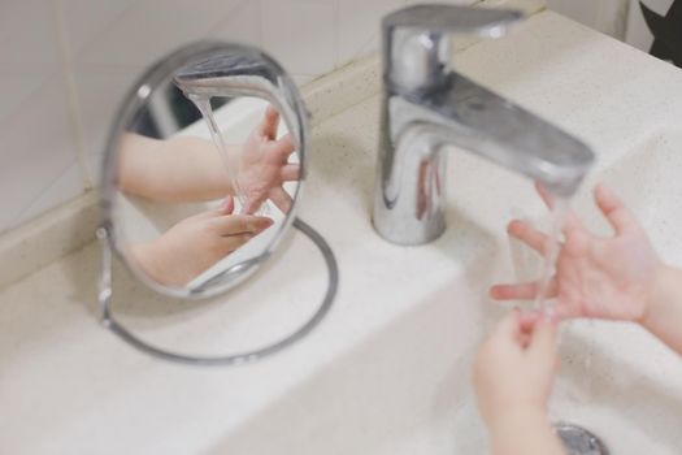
<question>If I'm looking through this camera, how far away is the mirror frame? A rough figure will do. Tell me briefly.</question>
<answer>Around 87 centimeters.</answer>
<question>If I'm looking through this camera, how far away is the metal mirror stand? A rough figure will do. Tell me briefly.</question>
<answer>Around 91 centimeters.</answer>
<question>If I'm looking through this camera, how far away is the chrome faucet? A rough figure will do. Tell me briefly.</question>
<answer>Around 90 centimeters.</answer>
<question>If I'm looking through this camera, how far away is the mirror glass? A rough figure will do. Tell me briefly.</question>
<answer>Around 96 centimeters.</answer>
<question>If I'm looking through this camera, how far away is the spot at column 356, row 239? A rough figure will do. Tell me briefly.</question>
<answer>Around 100 centimeters.</answer>
<question>If I'm looking through this camera, how far away is the spot at column 491, row 221? A rough figure will do. Tell me briefly.</question>
<answer>Around 101 centimeters.</answer>
<question>please estimate depth for the spot at column 424, row 174
A rough figure will do. Tell me briefly.</question>
<answer>96 centimeters.</answer>
